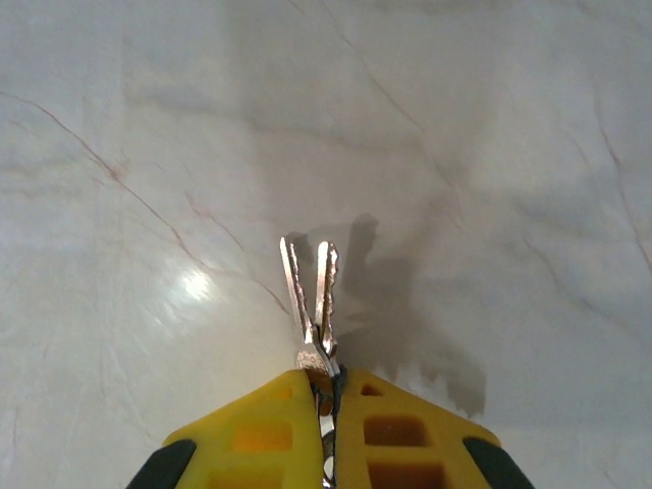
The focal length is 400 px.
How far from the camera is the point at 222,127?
8.8 cm

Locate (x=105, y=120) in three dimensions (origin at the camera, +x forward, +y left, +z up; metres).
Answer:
(0.092, 0.050, 0.029)

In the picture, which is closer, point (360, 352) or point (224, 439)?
point (224, 439)

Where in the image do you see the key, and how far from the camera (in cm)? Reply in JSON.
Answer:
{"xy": [324, 289], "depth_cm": 9.1}

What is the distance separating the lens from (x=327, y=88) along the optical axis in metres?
0.083

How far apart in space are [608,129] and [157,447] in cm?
13.1

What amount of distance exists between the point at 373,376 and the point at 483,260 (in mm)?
34

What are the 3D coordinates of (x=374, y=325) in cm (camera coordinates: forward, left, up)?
(9.2, -1.2, -1.8)

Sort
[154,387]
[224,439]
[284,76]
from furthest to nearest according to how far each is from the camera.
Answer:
[154,387], [284,76], [224,439]

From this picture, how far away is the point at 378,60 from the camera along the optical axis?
8.1 centimetres

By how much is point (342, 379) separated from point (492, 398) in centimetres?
3.6

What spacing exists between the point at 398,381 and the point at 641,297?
0.177 ft

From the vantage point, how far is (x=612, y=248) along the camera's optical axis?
81mm

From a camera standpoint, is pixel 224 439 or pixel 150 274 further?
pixel 150 274

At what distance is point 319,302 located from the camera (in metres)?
0.091

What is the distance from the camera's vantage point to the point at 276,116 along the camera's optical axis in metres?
0.086

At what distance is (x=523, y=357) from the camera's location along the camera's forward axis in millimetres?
88

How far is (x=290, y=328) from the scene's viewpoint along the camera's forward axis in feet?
0.312
